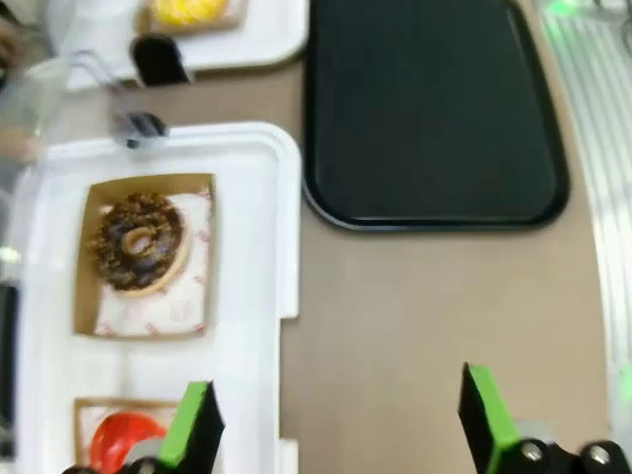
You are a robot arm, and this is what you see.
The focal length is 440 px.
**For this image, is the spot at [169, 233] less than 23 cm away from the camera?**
no

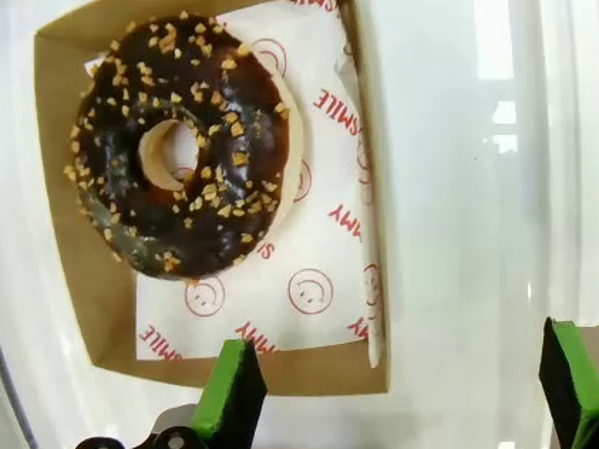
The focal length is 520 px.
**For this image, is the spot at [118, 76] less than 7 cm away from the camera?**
no

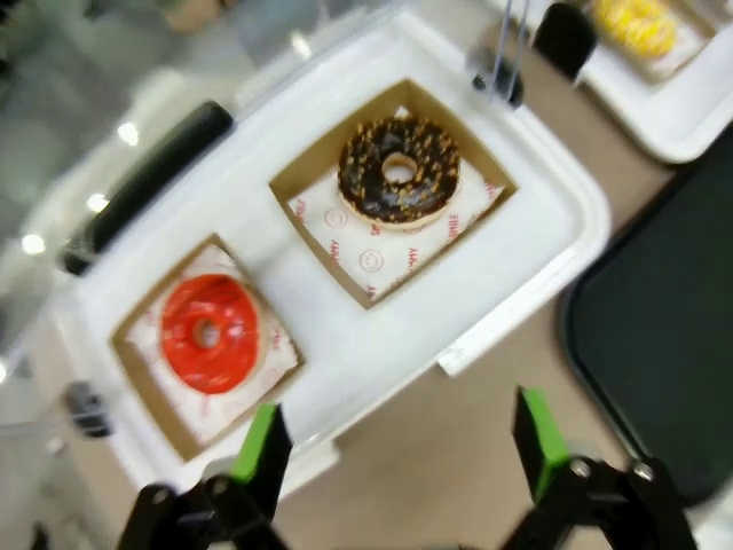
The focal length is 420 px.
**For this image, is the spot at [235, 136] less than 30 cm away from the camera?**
no

